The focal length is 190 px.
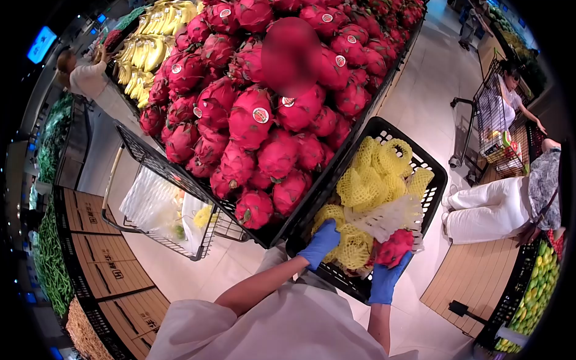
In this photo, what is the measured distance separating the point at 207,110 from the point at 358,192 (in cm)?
40.7

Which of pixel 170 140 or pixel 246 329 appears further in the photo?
pixel 170 140

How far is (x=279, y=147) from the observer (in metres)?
0.352

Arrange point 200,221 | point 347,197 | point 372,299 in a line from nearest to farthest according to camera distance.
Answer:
point 372,299 → point 347,197 → point 200,221

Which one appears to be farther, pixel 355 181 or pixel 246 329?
pixel 355 181

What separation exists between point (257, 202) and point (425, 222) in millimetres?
492

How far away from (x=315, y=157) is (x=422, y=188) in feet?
1.210

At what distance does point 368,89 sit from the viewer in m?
0.512

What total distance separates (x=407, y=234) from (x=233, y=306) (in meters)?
0.419

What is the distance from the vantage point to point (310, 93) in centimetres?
33.7

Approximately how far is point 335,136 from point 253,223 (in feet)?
0.989

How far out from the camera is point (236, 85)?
448 mm

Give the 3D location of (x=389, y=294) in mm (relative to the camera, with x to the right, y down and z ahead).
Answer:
(246, 274, 344)

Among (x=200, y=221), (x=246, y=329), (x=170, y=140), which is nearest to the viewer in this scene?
(x=246, y=329)

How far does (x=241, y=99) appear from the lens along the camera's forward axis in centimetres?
31.7

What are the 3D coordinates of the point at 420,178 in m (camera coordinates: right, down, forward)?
(0.420, -0.007, 0.491)

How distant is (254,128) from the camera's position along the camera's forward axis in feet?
1.016

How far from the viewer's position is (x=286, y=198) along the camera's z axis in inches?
15.78

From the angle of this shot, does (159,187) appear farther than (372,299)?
Yes

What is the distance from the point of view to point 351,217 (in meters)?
0.558

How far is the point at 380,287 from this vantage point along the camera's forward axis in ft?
1.176

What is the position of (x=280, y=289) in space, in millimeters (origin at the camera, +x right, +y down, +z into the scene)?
(-18, 258, 394)

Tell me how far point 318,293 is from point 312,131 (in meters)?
0.365
